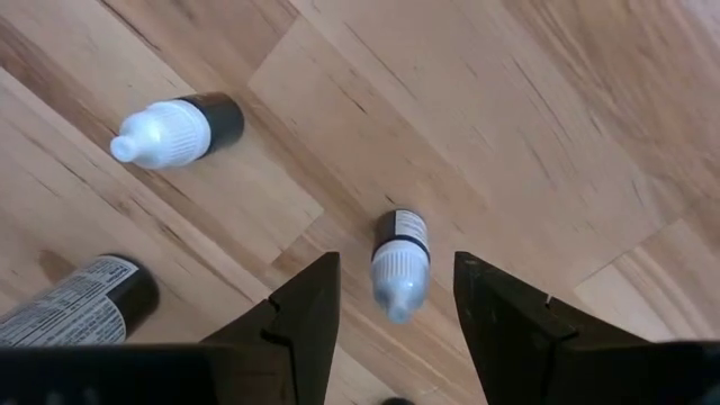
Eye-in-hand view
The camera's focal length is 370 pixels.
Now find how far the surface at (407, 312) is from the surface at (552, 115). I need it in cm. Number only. 7.8
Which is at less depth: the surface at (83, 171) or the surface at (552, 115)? surface at (552, 115)
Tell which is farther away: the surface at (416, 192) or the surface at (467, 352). surface at (467, 352)
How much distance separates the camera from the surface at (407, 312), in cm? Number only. 9.9
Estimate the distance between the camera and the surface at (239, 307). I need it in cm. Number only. 15.7
